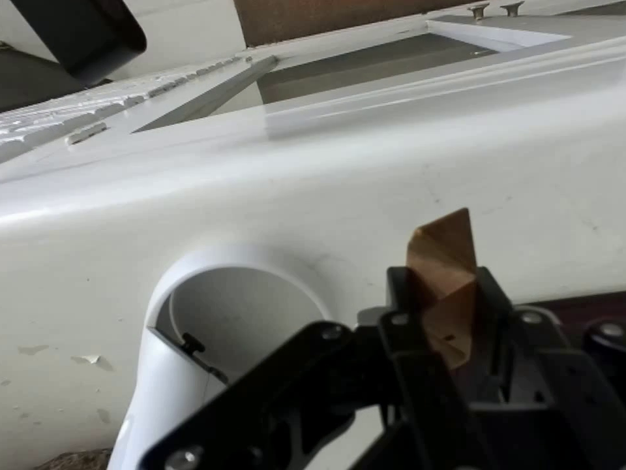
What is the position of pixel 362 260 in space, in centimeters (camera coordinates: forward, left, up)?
(23.4, -2.5, -1.2)

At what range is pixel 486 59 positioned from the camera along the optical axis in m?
0.36

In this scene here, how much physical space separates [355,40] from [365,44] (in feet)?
0.20

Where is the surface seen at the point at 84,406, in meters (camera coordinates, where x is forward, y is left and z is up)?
(0.291, 0.132, -0.100)

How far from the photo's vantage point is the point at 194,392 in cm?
19.7

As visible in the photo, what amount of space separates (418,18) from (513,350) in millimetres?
1317

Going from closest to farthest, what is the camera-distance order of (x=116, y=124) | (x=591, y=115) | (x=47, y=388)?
(x=591, y=115)
(x=47, y=388)
(x=116, y=124)

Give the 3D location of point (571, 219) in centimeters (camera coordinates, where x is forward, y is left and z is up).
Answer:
(21.3, -12.0, 0.7)

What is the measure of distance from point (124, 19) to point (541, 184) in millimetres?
210

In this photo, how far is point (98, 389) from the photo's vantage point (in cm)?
28.4

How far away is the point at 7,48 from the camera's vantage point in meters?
1.47

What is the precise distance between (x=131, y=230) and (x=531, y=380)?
0.20 meters

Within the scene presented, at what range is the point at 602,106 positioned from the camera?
194 mm

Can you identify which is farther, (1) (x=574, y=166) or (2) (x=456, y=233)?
(1) (x=574, y=166)

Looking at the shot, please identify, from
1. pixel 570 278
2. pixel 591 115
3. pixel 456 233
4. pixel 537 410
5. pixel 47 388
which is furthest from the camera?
pixel 47 388

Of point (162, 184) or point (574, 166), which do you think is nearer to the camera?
point (574, 166)

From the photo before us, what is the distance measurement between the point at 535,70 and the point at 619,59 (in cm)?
4.6

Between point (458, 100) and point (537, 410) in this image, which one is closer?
point (537, 410)

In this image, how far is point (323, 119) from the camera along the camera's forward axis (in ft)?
0.91

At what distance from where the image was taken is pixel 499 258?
22.6 centimetres

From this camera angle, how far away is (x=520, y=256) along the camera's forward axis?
0.737 feet

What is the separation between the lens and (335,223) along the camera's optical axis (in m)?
0.23

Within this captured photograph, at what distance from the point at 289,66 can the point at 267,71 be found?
105 millimetres
